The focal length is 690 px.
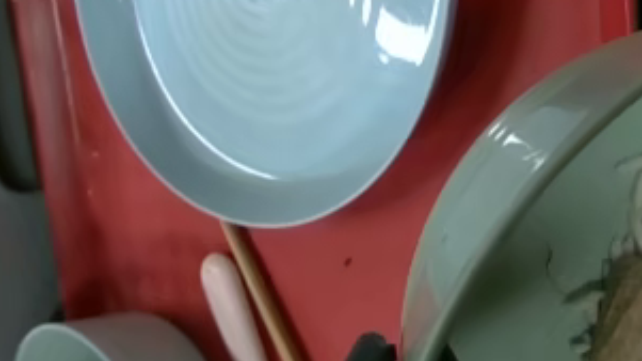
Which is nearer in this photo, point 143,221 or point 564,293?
point 564,293

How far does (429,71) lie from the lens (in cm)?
19.9

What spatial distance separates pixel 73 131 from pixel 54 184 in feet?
0.09

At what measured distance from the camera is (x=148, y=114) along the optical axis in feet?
0.99

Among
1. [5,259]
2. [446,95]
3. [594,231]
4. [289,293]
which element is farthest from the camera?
[5,259]

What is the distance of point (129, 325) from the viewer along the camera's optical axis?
33.2 cm

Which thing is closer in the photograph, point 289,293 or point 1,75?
point 289,293

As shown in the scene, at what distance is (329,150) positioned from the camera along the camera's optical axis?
9.78 inches

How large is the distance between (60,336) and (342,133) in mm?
181

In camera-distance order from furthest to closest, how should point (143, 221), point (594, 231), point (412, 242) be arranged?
point (143, 221), point (412, 242), point (594, 231)

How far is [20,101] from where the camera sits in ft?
1.27

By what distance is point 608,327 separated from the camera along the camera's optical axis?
0.402 ft

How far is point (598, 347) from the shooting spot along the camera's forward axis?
0.12 meters

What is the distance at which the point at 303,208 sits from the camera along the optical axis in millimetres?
250

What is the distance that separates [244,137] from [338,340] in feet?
0.29

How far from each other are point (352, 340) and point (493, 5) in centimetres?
14.0

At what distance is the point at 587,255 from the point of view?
12.0 cm

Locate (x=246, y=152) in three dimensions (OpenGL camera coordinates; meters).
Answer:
(-0.029, 0.012, -0.280)

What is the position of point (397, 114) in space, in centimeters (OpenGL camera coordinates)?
(2.5, 2.1, -21.6)

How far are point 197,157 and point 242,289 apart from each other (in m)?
0.06

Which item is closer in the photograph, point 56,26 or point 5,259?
point 56,26

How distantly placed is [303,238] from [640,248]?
169 millimetres

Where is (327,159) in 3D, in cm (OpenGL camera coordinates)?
(0.3, 0.8, -24.9)
